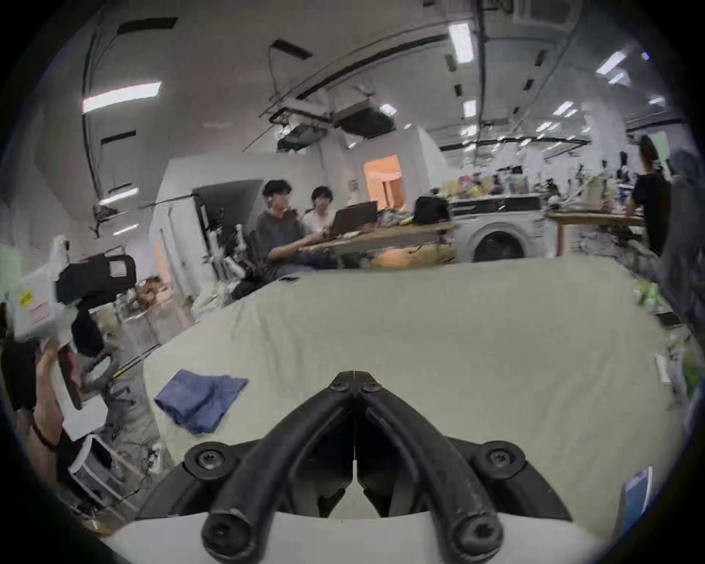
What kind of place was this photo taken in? A large indoor workshop or lab
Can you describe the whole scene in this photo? A black gripper points out over a broad, pale-covered surface that is mostly empty, with a crumpled blue item on the left and a few things along the right edge. Behind it, two people sit at a desk with a laptop, next to a white front-loading washing machine. The large, cluttered room has ceiling strip lights, and another person stands on the right.
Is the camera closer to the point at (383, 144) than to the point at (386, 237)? no
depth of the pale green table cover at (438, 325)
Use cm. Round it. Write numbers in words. fifty centimetres
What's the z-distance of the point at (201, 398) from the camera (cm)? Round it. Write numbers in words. thirty-four centimetres
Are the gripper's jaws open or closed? The gripper is closed, with its fingertips together.
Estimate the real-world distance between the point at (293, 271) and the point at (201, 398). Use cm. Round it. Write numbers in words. one hundred twenty-one centimetres
